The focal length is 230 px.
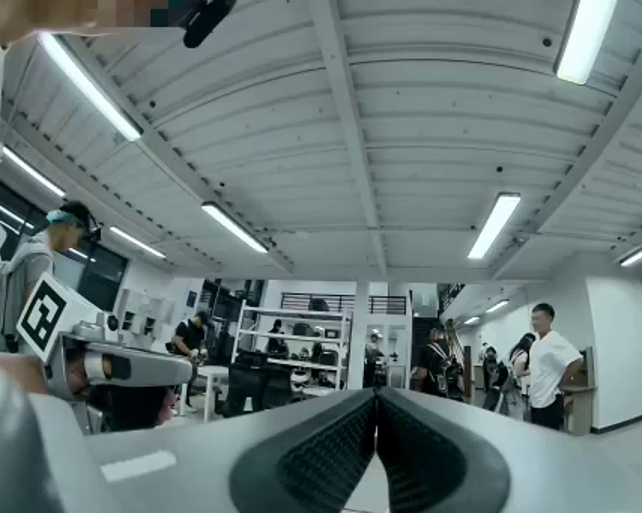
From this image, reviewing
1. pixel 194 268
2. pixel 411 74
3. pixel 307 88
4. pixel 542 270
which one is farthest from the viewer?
pixel 194 268

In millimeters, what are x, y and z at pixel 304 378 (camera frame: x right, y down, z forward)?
(-429, 2460, 4355)

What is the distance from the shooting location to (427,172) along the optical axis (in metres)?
2.49

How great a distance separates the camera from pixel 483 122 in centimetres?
171.1

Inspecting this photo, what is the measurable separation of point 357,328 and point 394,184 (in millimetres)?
3256

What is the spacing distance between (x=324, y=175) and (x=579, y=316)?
5241 mm

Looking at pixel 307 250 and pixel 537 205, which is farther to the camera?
pixel 307 250

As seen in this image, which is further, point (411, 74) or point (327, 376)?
point (327, 376)

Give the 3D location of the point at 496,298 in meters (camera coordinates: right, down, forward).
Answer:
(5.169, 1.199, 5.348)

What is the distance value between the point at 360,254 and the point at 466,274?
2506 millimetres

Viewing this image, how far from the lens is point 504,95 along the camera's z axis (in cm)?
139.9

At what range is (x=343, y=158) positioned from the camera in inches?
103.33

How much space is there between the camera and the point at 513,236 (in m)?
2.61

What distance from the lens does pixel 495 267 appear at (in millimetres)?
3919

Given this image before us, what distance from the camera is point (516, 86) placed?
127.8cm

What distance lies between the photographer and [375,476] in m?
2.02

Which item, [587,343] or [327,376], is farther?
[327,376]

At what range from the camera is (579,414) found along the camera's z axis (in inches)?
65.13

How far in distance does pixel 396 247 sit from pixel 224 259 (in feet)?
15.02

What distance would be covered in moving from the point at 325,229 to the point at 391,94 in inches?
95.91

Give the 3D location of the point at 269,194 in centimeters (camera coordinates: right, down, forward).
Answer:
(-77.9, -91.9, 348.8)

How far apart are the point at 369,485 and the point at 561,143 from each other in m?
4.47

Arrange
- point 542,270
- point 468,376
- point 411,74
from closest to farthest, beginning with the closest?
point 411,74 < point 542,270 < point 468,376
